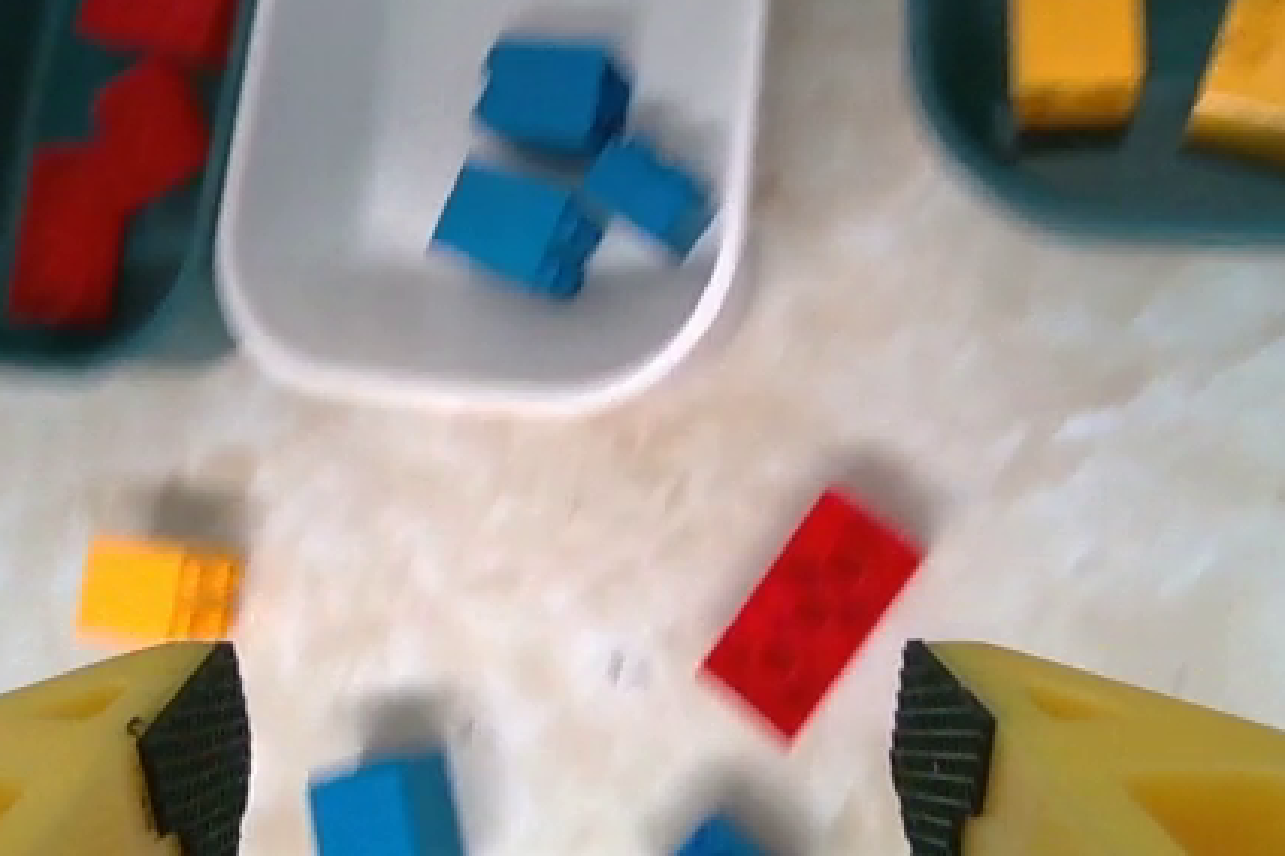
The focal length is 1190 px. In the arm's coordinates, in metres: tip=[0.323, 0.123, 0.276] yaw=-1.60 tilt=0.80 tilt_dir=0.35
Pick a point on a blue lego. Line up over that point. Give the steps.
Blue lego: pixel (379, 815)
Going straight down, the gripper lands at: (908, 622)
Offset right in the picture ≈ -0.149 m
Offset up in the picture ≈ -0.052 m
Picture right, in the arm's axes = (cos(yaw), sin(yaw)) = (cos(-1.60), sin(-1.60)) = (-0.029, -1.000)
Picture up, in the arm's axes = (-sin(yaw), cos(yaw)) = (1.000, -0.029)
Move = offset right × picture right + offset up × picture up = -0.149 × (-0.029, -1.000) + (-0.052) × (1.000, -0.029) = (-0.048, 0.151) m
Goal = tip + move = (0.323, 0.123) + (-0.048, 0.151) = (0.275, 0.274) m
Distance to move = √((-0.048)² + 0.151²) = 0.158 m
Already lined up (within 0.02 m)? 0.158 ≥ 0.02, so no
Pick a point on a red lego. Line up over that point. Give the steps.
Red lego: pixel (845, 564)
Going straight down, the gripper lands at: (908, 622)
Offset right in the picture ≈ -0.013 m
Offset up in the picture ≈ 0.016 m
Picture right, in the arm's axes = (cos(yaw), sin(yaw)) = (cos(-1.60), sin(-1.60)) = (-0.029, -1.000)
Picture up, in the arm's axes = (-sin(yaw), cos(yaw)) = (1.000, -0.029)
Move = offset right × picture right + offset up × picture up = -0.013 × (-0.029, -1.000) + 0.016 × (1.000, -0.029) = (0.016, 0.013) m
Goal = tip + move = (0.323, 0.123) + (0.016, 0.013) = (0.339, 0.136) m
Distance to move = √(0.016² + 0.013²) = 0.021 m
Already lined up (within 0.02 m)? 0.021 ≥ 0.02, so no
